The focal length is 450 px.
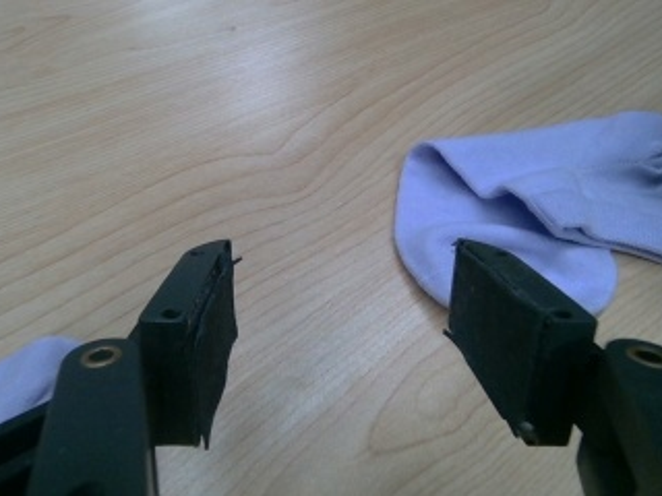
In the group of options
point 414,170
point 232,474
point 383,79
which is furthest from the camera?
point 383,79

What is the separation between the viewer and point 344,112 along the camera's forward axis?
0.700 feet

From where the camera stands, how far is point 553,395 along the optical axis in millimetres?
73

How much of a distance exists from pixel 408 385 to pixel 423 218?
0.065m

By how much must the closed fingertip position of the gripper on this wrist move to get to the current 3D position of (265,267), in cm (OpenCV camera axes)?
(-2.5, 0.1, 4.9)

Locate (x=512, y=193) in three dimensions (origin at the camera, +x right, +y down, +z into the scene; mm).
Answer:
(66, -20, 169)

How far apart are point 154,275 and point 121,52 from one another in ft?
0.462

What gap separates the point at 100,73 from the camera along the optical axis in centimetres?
21.4

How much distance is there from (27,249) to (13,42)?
5.57 inches

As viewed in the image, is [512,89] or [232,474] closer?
[232,474]

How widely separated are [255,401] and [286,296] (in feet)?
0.122

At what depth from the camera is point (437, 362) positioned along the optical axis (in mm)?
148

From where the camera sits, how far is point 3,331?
137 mm

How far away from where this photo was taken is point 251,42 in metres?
0.240

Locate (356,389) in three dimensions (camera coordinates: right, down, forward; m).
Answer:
(0.008, 0.044, 0.140)

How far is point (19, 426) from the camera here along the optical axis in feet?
0.192

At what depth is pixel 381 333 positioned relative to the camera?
15.2cm

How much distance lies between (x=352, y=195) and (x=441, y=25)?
14.5cm

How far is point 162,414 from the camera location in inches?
2.81

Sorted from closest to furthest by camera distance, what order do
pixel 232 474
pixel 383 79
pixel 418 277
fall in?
pixel 232 474 < pixel 418 277 < pixel 383 79

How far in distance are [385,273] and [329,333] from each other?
0.032m

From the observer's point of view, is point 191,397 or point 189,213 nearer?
point 191,397

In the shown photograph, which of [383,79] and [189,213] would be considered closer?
[189,213]

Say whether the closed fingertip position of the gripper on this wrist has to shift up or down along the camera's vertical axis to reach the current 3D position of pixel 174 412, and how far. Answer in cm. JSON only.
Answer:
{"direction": "down", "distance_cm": 2.0}

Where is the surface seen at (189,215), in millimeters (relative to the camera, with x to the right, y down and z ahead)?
(-55, -12, 171)

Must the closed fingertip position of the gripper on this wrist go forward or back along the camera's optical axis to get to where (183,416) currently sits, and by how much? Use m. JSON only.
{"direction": "back", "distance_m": 0.041}

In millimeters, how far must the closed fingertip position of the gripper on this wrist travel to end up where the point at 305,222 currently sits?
65
